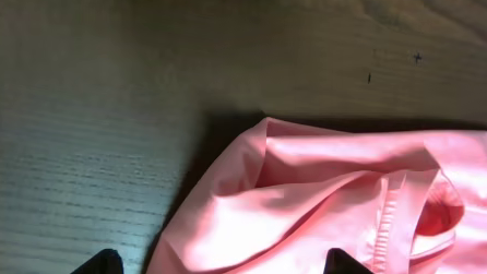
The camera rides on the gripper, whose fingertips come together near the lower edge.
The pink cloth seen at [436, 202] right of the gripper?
Yes

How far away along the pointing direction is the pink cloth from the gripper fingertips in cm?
11.7 cm

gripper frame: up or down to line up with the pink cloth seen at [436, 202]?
Down

